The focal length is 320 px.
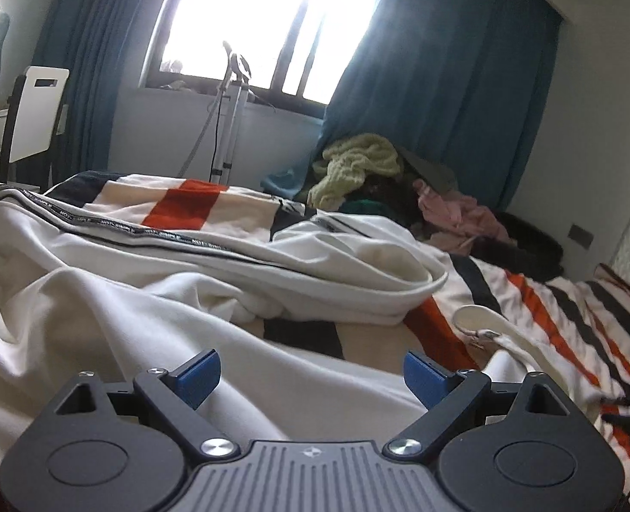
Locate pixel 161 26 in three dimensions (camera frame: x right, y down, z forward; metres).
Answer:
(-0.855, -1.315, 1.300)

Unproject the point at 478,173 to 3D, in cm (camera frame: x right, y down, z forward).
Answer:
(105.8, -55.1, 183.8)

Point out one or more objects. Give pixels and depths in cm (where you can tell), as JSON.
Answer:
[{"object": "white chair", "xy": [35, 110]}, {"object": "white garment", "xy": [146, 278], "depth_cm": 26.3}, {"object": "garment steamer stand", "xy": [234, 106], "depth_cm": 143.0}]

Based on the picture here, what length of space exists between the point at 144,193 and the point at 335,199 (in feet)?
3.085

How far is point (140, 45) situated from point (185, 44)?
0.272 meters

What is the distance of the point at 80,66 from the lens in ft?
3.700

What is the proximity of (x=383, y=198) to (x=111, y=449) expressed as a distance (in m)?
1.395

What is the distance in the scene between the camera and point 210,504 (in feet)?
0.131

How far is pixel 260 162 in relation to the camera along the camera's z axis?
164.3 centimetres

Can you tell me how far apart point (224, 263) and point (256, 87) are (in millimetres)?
1624

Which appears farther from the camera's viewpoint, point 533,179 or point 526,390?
point 533,179

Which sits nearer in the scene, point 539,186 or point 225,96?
point 225,96

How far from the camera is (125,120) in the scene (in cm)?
143.1

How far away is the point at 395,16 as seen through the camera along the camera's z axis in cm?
134.2

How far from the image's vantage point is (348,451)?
5.7cm

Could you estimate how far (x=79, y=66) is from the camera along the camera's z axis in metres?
1.124

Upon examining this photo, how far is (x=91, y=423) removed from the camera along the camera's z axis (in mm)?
55

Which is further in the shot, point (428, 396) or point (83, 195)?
point (83, 195)
